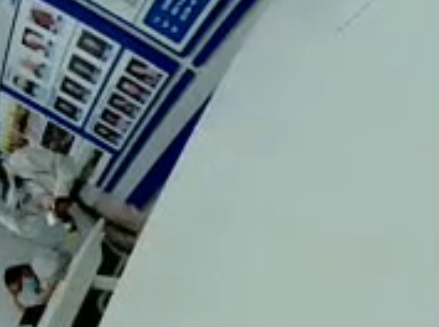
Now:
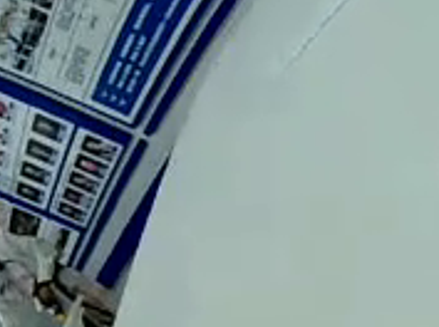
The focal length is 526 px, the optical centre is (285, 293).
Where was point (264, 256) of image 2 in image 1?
[320, 230]
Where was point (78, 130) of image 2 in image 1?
[124, 51]
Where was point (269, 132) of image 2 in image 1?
[340, 73]
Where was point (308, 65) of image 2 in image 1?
[400, 1]
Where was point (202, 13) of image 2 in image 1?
out of view
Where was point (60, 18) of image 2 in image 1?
out of view
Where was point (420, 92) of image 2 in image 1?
out of view
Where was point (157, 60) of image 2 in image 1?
out of view
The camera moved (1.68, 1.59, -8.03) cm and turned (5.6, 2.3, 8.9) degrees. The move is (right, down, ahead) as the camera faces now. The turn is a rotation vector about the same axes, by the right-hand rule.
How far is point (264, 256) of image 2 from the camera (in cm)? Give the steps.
Match in image 1: (320, 230)
Lens distortion: small
Without the rotation = (320, 230) rotated by (-5.6, -2.3, -8.9) degrees = (293, 279)
Shift in x = 293 - 264 = 29 px
Pixels from centre = 293 - 285 = 8 px
Depth = (focal length * move right - pixels from centre * move ahead) / shift = (526 * 1.68 - 8 * (-8.03)) / 29 = (883.68 - (-64.24)) / 29 = 947.92 / 29 = 32.7 cm
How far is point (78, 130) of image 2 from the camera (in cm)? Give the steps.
Match in image 1: (124, 51)
Lens distortion: too large to triangulate
Estimated depth: about 285.2 cm
